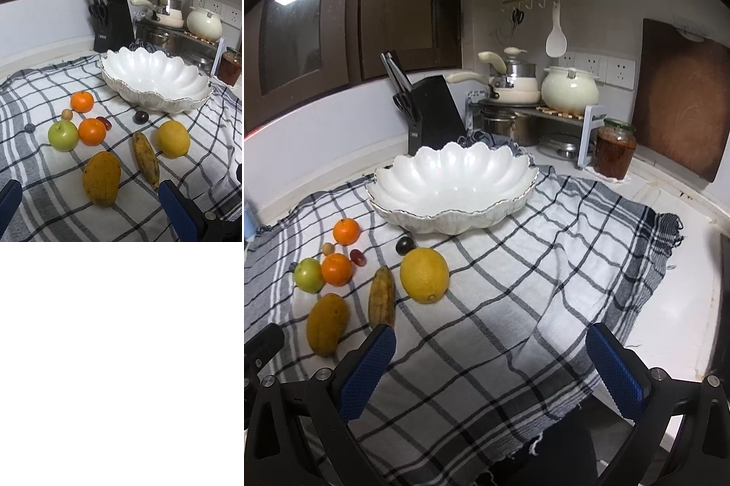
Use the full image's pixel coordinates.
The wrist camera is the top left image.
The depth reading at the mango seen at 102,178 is 19.6 centimeters.
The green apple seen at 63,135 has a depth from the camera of 23.3 centimeters.
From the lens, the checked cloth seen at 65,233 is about 16.0 centimeters away.
